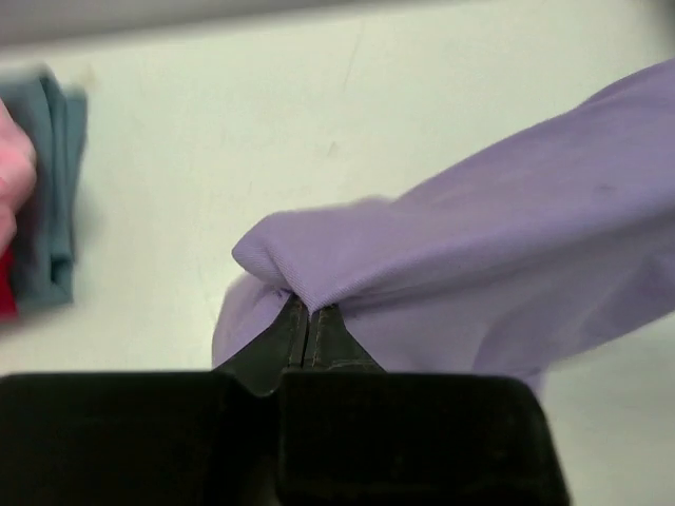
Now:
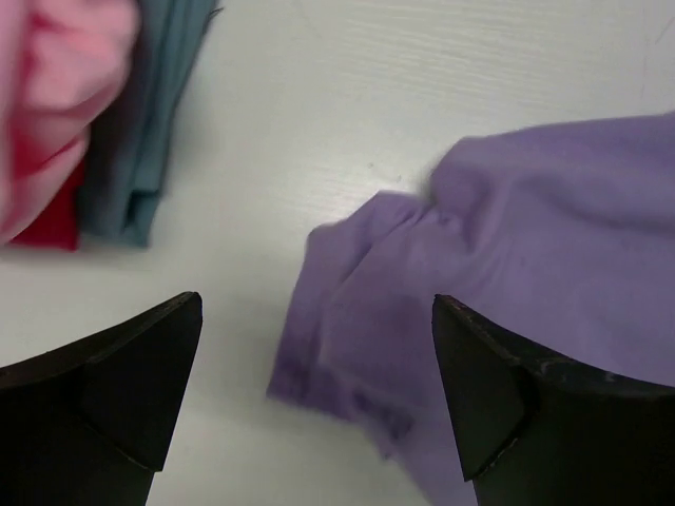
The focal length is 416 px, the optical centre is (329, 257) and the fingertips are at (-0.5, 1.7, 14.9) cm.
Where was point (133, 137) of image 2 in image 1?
[43, 221]
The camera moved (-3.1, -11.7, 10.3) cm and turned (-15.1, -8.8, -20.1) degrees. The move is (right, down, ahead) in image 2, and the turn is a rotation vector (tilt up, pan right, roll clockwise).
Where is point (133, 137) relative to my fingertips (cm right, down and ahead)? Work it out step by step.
Match in image 1: (43, 221)
Lens distortion: small
With the camera's turn undone = (43, 221) rotated by (15.1, 8.8, 20.1) degrees = (156, 27)
Parallax in y = 27 − 137 = -110 px
Pixels from centre = 27 − 257 = -230 px
Depth = (focal length × move down − pixels from centre × move ahead) ÷ parallax = (416 × (-11.7) − (-230) × 10.3) ÷ (-110) = (-4867.2 − (-2369)) ÷ (-110) = -2498.2 ÷ (-110) = 22.7 cm
Right of the camera = (x − centre x) × depth ÷ focal length = (133 − 329) × 22.7 ÷ 416 = -10.7 cm
Down from the camera = (y − centre y) × depth ÷ focal length = (137 − 257) × 22.7 ÷ 416 = -6.5 cm
From the fingertips = (right, down, depth) − fingertips = (-10.7, -6.5, 22.7) − (-0.5, 1.7, 14.9) = (-10.2, -8.2, 7.8) cm
Is that point where the fingertips would close? no
